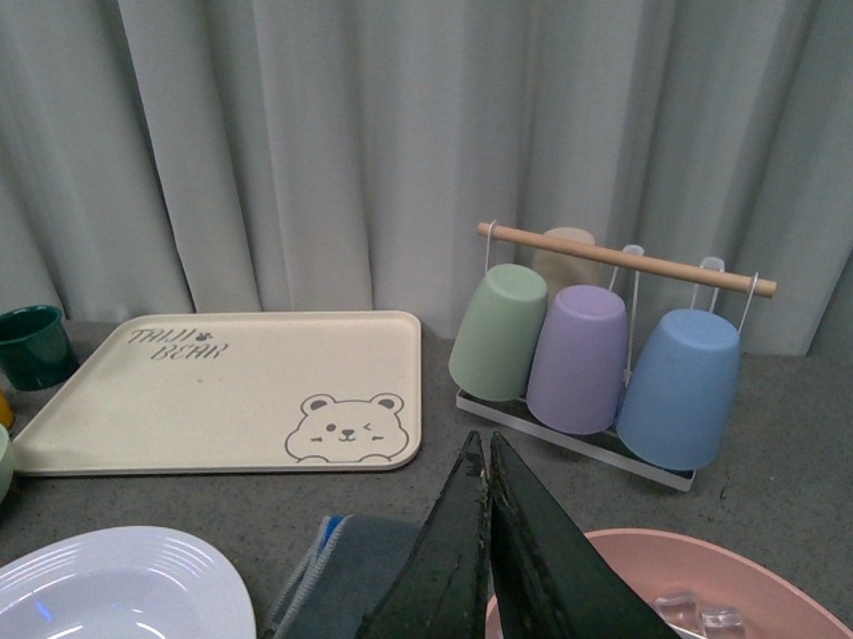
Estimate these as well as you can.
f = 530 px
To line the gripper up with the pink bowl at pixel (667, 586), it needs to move 12.9 cm right.
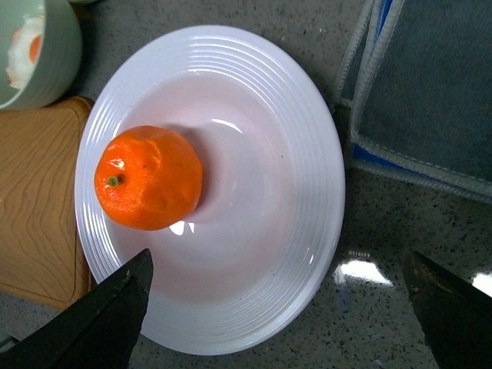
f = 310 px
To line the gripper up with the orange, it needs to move 6.8 cm left.
